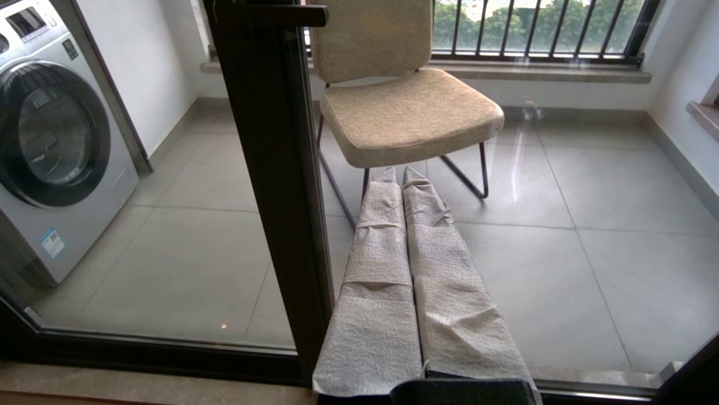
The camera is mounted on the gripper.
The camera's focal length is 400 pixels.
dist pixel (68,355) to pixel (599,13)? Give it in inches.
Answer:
98.6
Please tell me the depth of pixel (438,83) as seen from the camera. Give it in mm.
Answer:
1660
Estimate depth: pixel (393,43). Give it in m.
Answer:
1.676
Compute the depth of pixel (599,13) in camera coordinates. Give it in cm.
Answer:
188.1
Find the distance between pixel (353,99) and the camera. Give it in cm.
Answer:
159.1
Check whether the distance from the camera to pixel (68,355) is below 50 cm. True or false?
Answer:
False.
